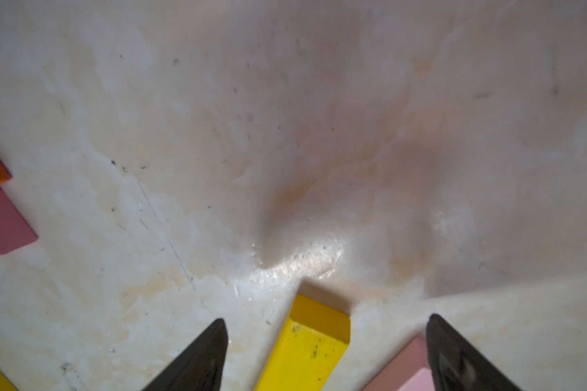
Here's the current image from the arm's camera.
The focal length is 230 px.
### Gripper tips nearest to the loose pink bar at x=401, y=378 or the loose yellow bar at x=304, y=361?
The loose yellow bar, it's closer.

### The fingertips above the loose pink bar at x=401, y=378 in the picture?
Yes.

